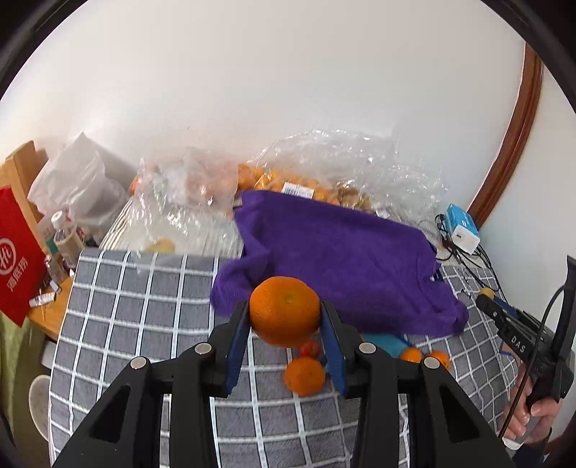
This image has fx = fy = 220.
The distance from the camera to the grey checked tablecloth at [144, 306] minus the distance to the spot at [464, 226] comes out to -20.6 centimetres.
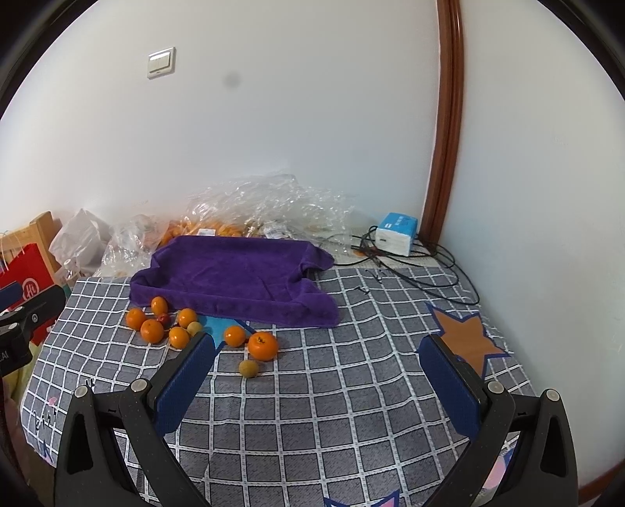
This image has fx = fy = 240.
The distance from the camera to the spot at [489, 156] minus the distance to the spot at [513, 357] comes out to 11.0 centimetres.
